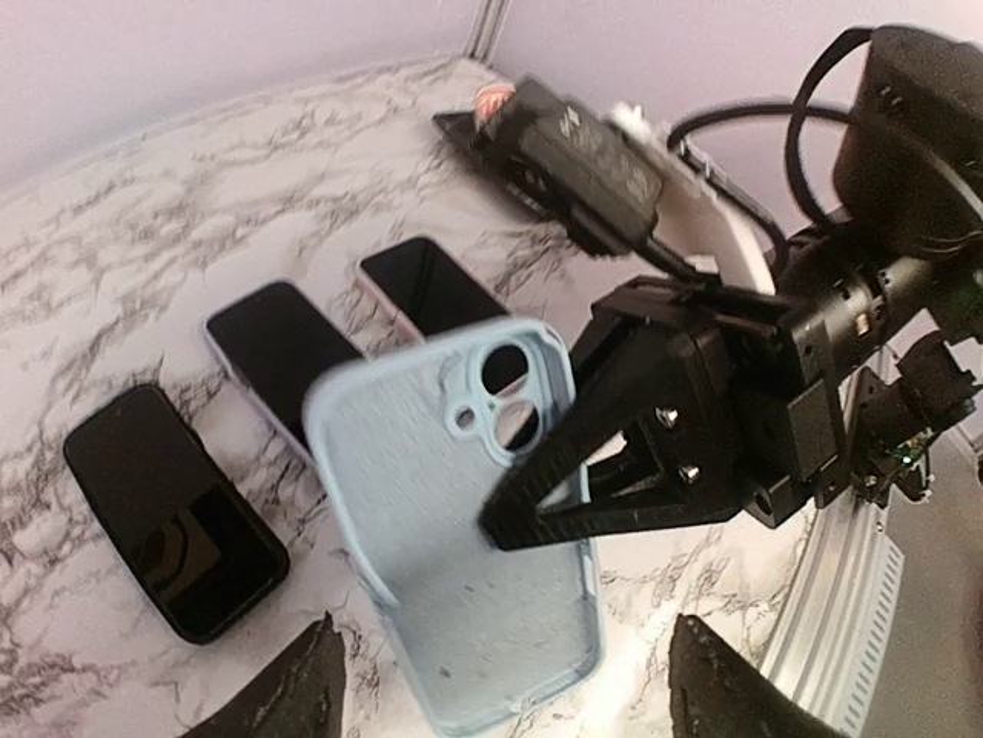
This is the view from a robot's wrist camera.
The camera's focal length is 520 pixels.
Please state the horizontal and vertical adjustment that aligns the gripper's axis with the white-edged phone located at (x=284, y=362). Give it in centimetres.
13.6 cm left; 2.9 cm down

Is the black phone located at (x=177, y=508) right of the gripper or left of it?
Left

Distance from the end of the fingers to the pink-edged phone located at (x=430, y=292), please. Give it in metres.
0.305 m

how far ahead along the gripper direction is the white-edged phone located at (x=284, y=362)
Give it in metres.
0.217 m

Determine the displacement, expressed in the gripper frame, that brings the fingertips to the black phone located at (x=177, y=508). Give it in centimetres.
17.5 cm left; 7.3 cm down; 12.2 cm forward

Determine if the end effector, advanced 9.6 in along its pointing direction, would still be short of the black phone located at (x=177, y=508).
No

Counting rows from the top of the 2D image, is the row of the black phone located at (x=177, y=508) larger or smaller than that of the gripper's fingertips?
Smaller

